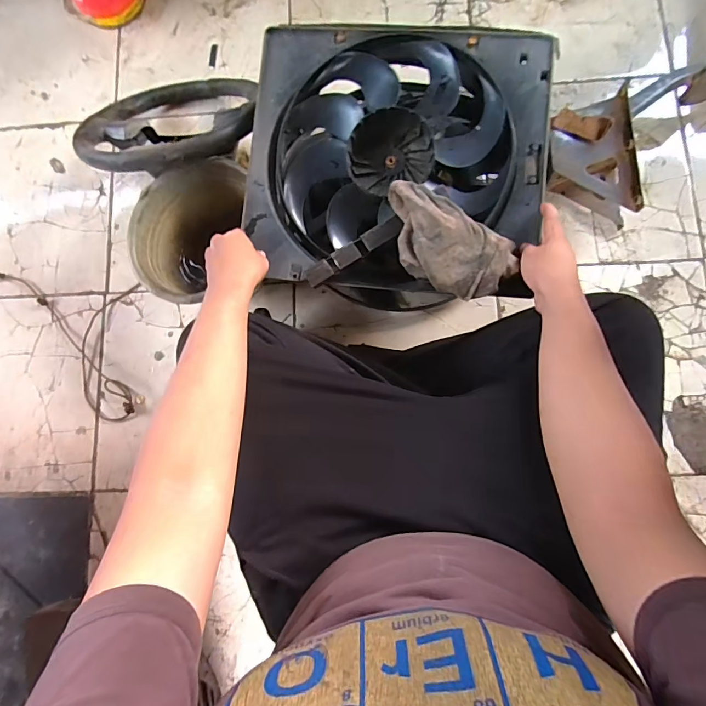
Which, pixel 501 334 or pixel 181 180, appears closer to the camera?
pixel 501 334

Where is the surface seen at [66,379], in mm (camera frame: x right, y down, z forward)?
(-572, 53, 800)

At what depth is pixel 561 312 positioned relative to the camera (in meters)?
0.478

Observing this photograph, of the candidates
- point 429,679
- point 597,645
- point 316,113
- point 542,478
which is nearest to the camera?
point 429,679

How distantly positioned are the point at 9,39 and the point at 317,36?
0.853 meters

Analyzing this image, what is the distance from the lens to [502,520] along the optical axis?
0.451 meters

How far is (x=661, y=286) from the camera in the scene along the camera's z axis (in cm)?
76.6

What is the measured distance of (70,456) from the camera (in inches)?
30.57

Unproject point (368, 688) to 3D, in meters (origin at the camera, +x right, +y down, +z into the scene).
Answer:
(0.010, 0.212, 0.253)

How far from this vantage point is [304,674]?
0.885ft

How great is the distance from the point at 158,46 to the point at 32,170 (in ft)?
1.237

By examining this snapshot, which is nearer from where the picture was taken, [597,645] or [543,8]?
[597,645]

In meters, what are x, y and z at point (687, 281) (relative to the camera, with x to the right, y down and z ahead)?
(0.635, -0.136, 0.759)

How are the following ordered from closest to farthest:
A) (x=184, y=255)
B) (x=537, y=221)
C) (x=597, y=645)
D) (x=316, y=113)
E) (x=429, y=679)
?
(x=429, y=679) < (x=597, y=645) < (x=537, y=221) < (x=316, y=113) < (x=184, y=255)

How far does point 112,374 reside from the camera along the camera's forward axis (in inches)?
31.57

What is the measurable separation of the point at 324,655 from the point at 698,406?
31.17 inches

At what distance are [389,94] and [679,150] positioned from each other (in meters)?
0.665

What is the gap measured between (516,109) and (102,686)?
2.574 ft

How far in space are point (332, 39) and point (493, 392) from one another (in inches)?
23.60

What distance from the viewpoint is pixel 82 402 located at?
791 millimetres

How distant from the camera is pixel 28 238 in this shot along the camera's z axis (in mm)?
841

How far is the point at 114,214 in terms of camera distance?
84.6 cm

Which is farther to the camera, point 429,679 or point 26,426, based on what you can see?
point 26,426
